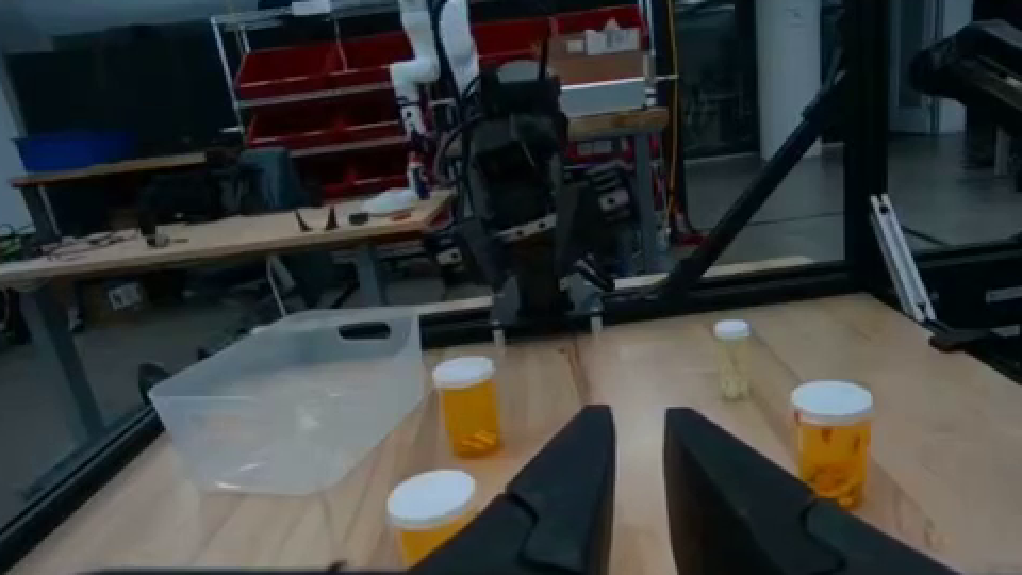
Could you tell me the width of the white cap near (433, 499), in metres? About 0.044 metres across.
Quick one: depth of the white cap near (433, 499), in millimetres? That's 347 millimetres.
